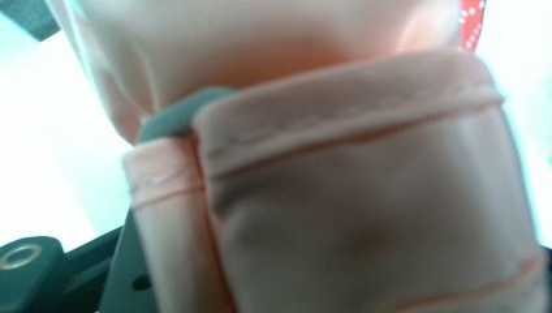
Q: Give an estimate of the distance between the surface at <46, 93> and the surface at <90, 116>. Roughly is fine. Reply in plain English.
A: My estimate is 6 centimeters.
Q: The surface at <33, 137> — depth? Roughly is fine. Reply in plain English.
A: 28 centimeters or so.
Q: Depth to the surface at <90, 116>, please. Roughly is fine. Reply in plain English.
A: Roughly 29 centimeters from the viewpoint.
